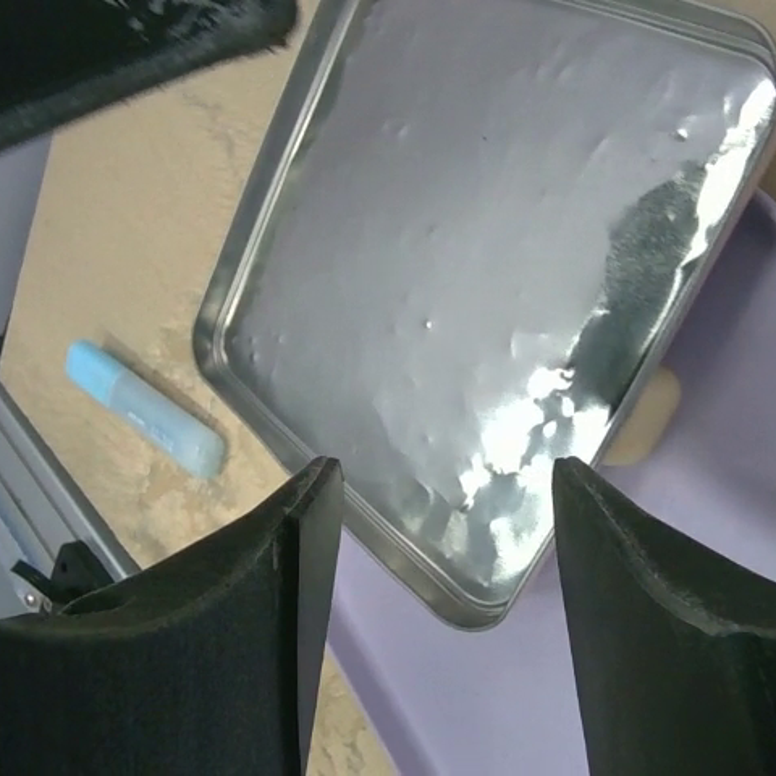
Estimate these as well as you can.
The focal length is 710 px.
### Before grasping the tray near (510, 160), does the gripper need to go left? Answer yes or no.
no

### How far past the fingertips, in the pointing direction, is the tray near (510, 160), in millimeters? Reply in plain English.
Along where the gripper points, the separation between its tips and the tray near (510, 160) is 110 mm.

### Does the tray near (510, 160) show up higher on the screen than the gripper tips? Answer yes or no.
Yes.

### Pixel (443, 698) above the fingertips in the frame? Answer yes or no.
No.

